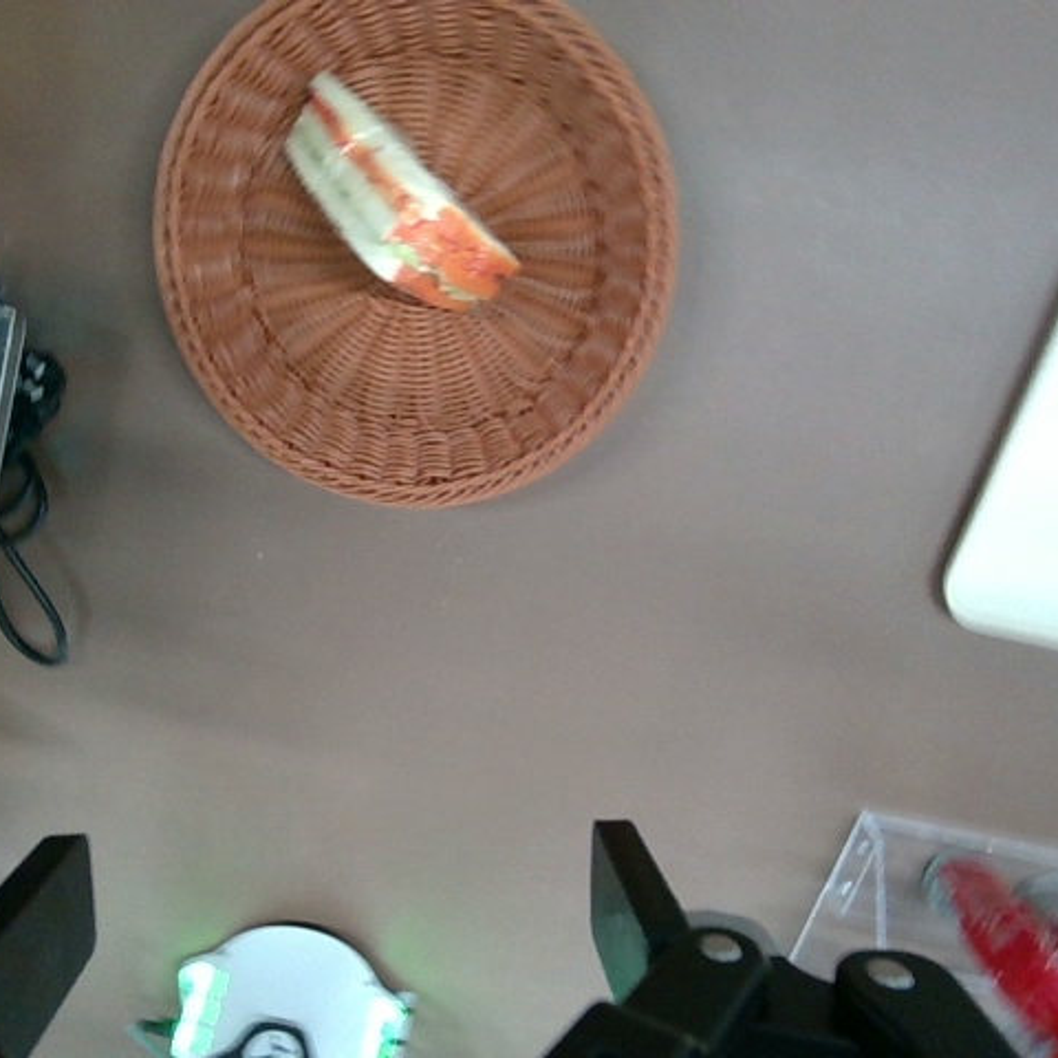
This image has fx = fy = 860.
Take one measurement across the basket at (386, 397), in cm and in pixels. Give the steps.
Actual size ≈ 29.1 cm
Opposite edges: (157, 253), (675, 253)
Size in the image = 675 − 157 = 518 px
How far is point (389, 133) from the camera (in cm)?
42.9
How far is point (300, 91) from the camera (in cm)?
48.5
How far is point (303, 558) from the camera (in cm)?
60.4
